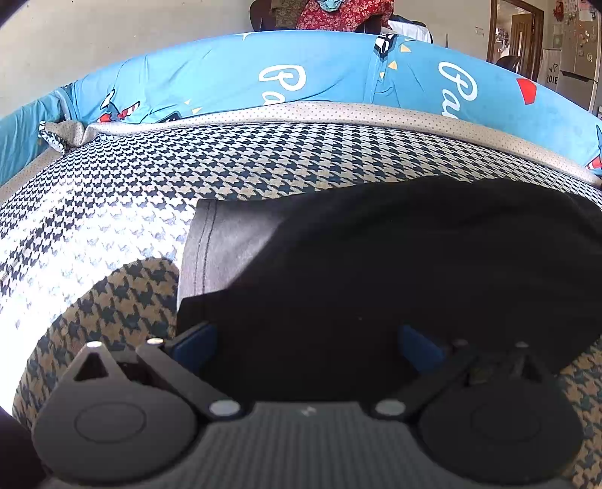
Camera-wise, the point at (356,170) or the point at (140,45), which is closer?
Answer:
The point at (356,170).
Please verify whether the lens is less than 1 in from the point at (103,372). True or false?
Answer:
False
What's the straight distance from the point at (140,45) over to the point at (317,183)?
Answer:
Roughly 38.1 in.
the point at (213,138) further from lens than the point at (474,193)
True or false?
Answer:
True
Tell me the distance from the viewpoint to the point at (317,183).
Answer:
It's about 11.1 in away.
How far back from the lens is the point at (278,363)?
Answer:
It's 5.2 in away.
